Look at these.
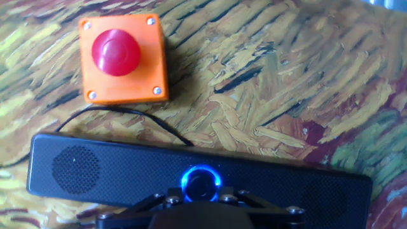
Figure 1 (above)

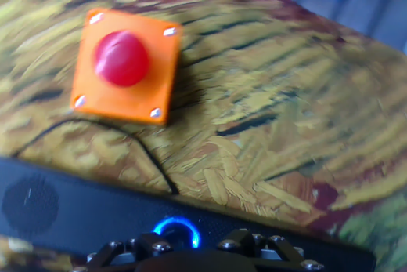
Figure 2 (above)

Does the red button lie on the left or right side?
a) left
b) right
a) left

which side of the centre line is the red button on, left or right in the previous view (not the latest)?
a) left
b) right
a) left

